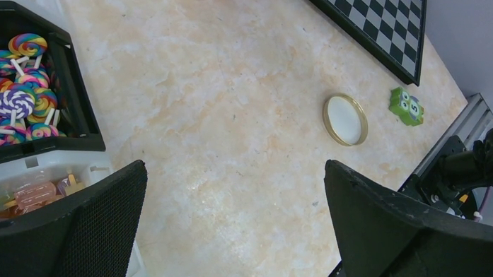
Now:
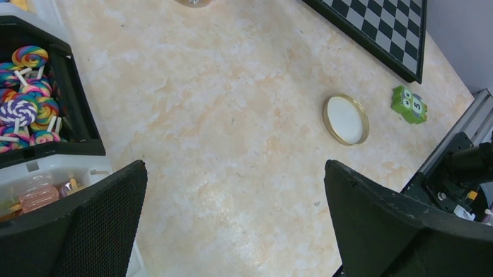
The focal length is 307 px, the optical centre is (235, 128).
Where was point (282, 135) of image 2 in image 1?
[282, 134]
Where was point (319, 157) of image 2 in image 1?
[318, 157]
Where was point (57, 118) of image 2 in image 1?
[55, 110]
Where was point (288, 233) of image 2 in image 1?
[287, 233]
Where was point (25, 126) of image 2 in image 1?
[21, 118]
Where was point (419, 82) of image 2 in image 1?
[416, 84]
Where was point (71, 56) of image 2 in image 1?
[70, 46]
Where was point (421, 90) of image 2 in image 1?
[418, 93]
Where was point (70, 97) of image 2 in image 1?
[69, 89]
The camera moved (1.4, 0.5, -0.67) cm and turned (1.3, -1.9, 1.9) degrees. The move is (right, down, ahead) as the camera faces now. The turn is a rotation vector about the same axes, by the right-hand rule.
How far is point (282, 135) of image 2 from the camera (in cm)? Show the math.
Same point in image 1: (282, 134)
Lens distortion: small
Without the rotation = (282, 134) rotated by (-1.3, 1.9, -1.9) degrees = (293, 139)
Parallax in x = 293 - 282 = 11 px
Pixels from centre = 293 - 235 = 58 px
Depth = (focal length * move right - pixels from centre * move ahead) / parallax = (307 * 1.4 - 58 * (-0.67)) / 11 = (429.8 - (-38.86)) / 11 = 468.66 / 11 = 42.6 cm
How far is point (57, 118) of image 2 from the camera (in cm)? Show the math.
Same point in image 1: (55, 110)
Lens distortion: small
Without the rotation = (55, 110) rotated by (-1.3, 1.9, -1.9) degrees = (68, 123)
Parallax in x = 68 - 57 = 11 px
Pixels from centre = 68 - 235 = -167 px
Depth = (focal length * move right - pixels from centre * move ahead) / parallax = (307 * 1.4 - (-167) * (-0.67)) / 11 = (429.8 - 111.89) / 11 = 317.91 / 11 = 28.9 cm
